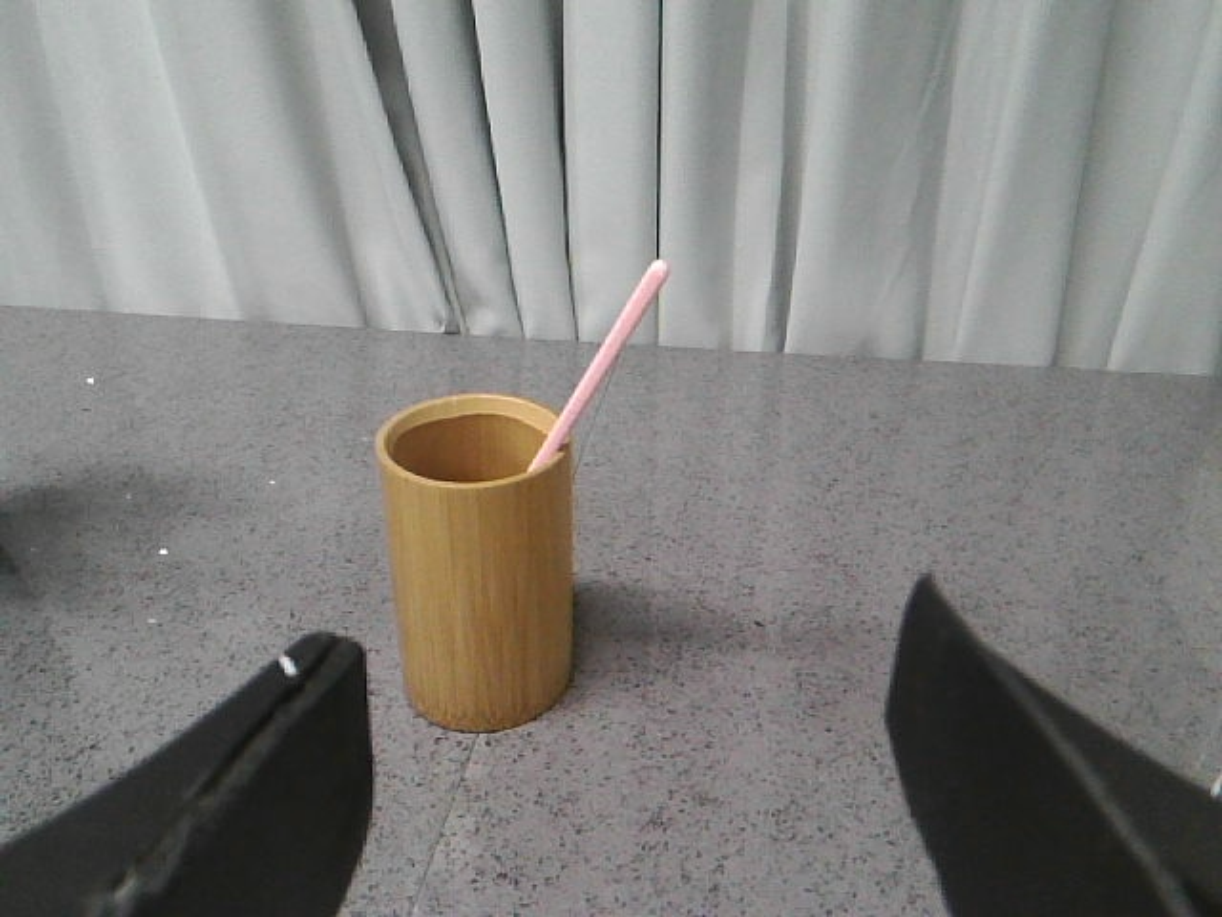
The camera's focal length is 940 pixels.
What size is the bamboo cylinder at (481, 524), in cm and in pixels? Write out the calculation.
Physical span ≈ 15.0 cm
Opposite edges: (466, 394), (506, 726)
Apparent span = √((506 - 466)² + (726 - 394)²) = 334 px
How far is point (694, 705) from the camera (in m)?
0.438
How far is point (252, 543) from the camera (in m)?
0.557
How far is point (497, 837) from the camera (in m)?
0.376
